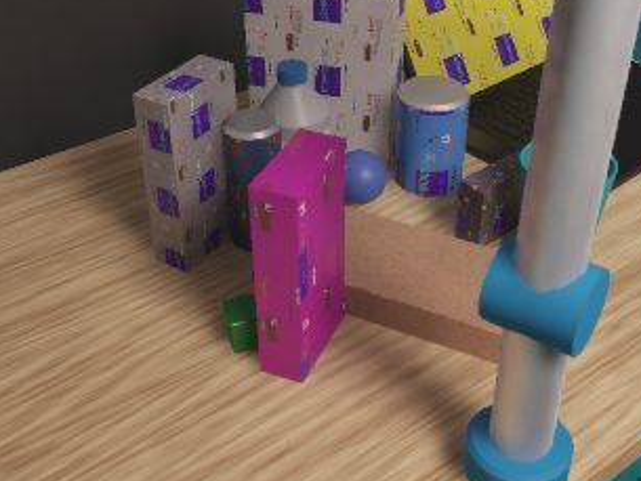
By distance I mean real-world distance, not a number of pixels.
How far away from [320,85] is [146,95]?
0.248 metres

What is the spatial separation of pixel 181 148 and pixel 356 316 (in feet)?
0.693

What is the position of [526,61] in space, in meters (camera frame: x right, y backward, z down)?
(0.263, -1.165, -0.229)

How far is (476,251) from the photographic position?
32.96 inches

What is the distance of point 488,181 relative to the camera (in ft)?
2.847

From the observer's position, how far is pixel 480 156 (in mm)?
1023

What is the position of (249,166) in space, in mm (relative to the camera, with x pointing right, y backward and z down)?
(-64, -831, -66)

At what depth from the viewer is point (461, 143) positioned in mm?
942

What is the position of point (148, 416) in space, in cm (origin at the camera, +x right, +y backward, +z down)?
(-13.4, -73.0, 13.7)

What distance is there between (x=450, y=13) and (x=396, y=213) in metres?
0.296

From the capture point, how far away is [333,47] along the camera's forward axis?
3.099 ft

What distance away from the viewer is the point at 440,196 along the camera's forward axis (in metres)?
0.970

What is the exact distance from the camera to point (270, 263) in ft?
2.270

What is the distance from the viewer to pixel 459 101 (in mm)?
910

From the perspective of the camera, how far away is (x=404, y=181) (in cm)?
96.7
